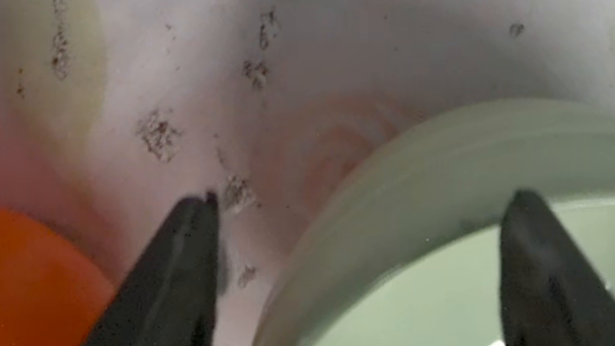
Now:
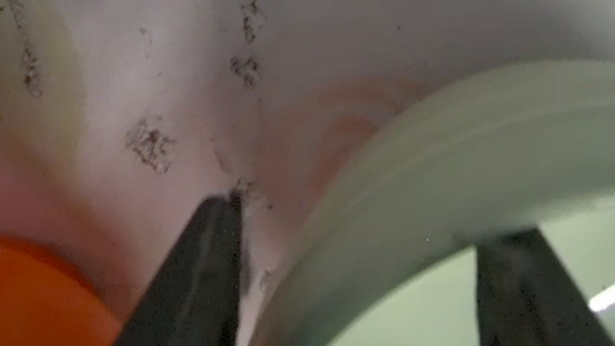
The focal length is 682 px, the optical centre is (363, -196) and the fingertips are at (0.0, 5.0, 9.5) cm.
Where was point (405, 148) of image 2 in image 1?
[413, 156]
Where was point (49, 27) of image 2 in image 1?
[83, 15]
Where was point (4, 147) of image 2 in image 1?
[22, 123]
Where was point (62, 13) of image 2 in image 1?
[97, 3]
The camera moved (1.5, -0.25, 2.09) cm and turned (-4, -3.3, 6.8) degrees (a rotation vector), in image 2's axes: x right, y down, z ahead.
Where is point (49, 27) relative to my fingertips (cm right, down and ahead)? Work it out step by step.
Same point in image 1: (83, 15)
Lens distortion: small
Without the rotation = (83, 15) rotated by (4, 3.3, -6.8) degrees = (156, -12)
Shift in x = 156 − 49 = 107 px
Pixels from centre = 156 − 363 = -207 px
Depth = (focal length × move right − pixels from centre × move ahead) ÷ shift = (682 × 1.5 − (-207) × 2.09) ÷ 107 = (1023 − (-432.63)) ÷ 107 = 1455.63 ÷ 107 = 13.6 cm
Right of the camera ≈ -6.3 cm
Down from the camera ≈ 4.2 cm
From the fingertips = (right, down, depth) − fingertips = (-6.3, 4.2, 13.6) − (0.0, 5.0, 9.5) = (-6.3, -0.8, 4.1) cm
If I closed now, would that point be between the fingertips? no
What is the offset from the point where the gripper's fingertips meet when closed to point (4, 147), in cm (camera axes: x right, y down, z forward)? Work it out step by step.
Same point in image 1: (22, 123)
Lens distortion: small
Without the rotation = (22, 123) rotated by (4, 3.3, -6.8) degrees = (114, 93)
Shift in x = 114 − 4 = 110 px
Pixels from centre = 114 − 363 = -249 px
Depth = (focal length × move right − pixels from centre × move ahead) ÷ shift = (682 × 1.5 − (-249) × 2.09) ÷ 110 = (1023 − (-520.41)) ÷ 110 = 1543.41 ÷ 110 = 14.0 cm
Right of the camera ≈ -7.4 cm
Down from the camera ≈ 6.6 cm
From the fingertips = (right, down, depth) − fingertips = (-7.4, 6.6, 14.0) − (0.0, 5.0, 9.5) = (-7.4, 1.6, 4.5) cm
If I closed now, would that point be between the fingertips? no
